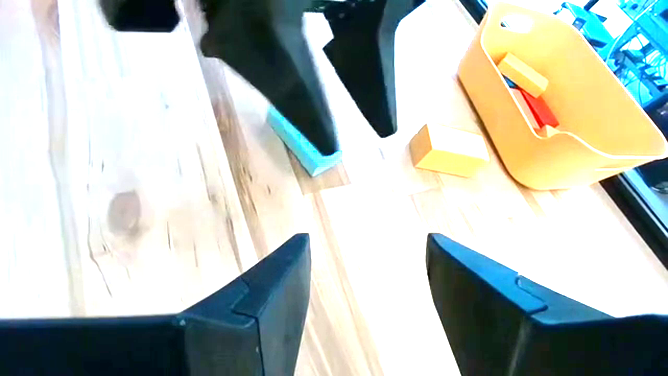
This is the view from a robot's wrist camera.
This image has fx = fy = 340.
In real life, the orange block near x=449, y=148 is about 3 inches long.
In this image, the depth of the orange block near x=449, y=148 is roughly 11 inches.
